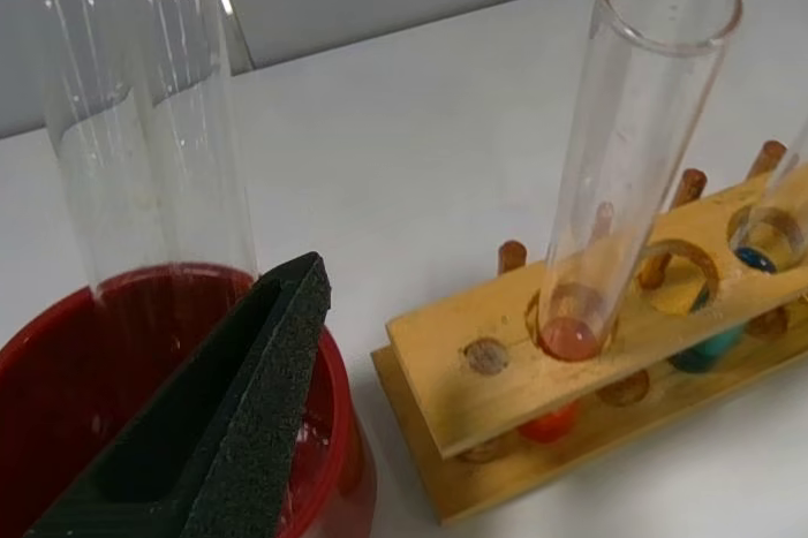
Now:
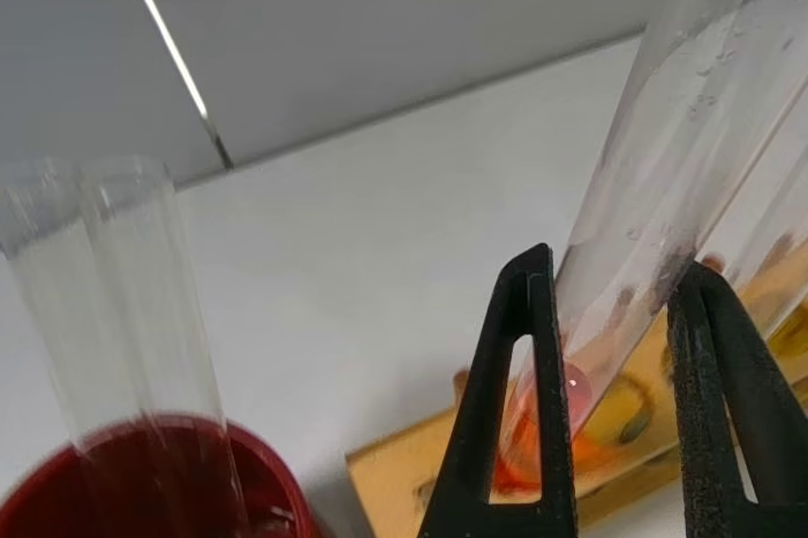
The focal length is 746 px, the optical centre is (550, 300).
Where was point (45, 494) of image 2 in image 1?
[57, 335]
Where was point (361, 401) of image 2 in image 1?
[387, 301]
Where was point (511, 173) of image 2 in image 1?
[549, 87]
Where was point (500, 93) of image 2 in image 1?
[540, 10]
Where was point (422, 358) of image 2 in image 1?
[453, 262]
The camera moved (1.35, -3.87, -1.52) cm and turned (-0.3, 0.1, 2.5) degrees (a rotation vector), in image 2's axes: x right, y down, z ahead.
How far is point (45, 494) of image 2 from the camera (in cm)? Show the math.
In image 1: (57, 335)
Lens distortion: small
Without the rotation = (57, 335) rotated by (0.3, -0.1, -2.5) degrees = (57, 353)
Parallax in y = 353 - 494 = -141 px
Pixels from centre = 353 - 300 = 53 px
Depth = (focal length * move down - pixels from centre * move ahead) / parallax = (746 * (-3.87) - 53 * (-1.52)) / (-141) = (-2887.02 - (-80.56)) / (-141) = -2806.46 / (-141) = 19.9 cm
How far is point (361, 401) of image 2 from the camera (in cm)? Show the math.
In image 1: (387, 301)
Lens distortion: small
Without the rotation = (387, 301) rotated by (0.3, -0.1, -2.5) degrees = (386, 304)
Parallax in y = 304 - 401 = -97 px
Pixels from centre = 304 - 300 = 4 px
Depth = (focal length * move down - pixels from centre * move ahead) / parallax = (746 * (-3.87) - 4 * (-1.52)) / (-97) = (-2887.02 - (-6.08)) / (-97) = -2880.94 / (-97) = 29.7 cm
